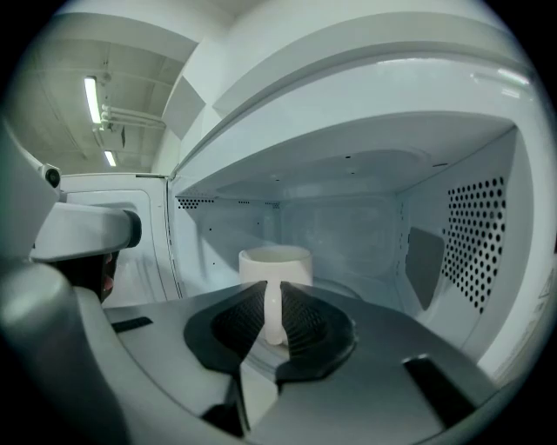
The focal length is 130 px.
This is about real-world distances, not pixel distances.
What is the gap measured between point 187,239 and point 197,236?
0.058 ft

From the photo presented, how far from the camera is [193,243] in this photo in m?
0.185

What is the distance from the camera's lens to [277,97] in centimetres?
4.8

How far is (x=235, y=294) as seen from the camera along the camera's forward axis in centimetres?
8.5

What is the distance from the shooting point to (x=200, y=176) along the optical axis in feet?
0.318

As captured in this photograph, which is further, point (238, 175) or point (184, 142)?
point (184, 142)

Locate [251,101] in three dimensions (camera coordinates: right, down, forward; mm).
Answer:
(-14, -63, 56)

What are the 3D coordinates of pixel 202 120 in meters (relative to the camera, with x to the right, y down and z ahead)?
(-0.346, -0.444, 0.464)

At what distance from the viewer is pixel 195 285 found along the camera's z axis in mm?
191

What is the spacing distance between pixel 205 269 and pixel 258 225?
0.155 m

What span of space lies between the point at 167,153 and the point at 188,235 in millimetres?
1964

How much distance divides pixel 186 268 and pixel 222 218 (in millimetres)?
107

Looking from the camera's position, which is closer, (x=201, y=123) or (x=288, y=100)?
(x=288, y=100)

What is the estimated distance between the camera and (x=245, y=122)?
0.201ft

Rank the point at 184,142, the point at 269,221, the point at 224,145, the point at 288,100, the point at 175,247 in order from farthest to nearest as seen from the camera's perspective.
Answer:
1. the point at 184,142
2. the point at 269,221
3. the point at 175,247
4. the point at 224,145
5. the point at 288,100

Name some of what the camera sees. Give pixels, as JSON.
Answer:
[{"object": "white cup", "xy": [276, 263]}]

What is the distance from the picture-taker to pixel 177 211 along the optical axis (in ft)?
0.525

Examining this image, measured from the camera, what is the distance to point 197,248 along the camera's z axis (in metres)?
0.191
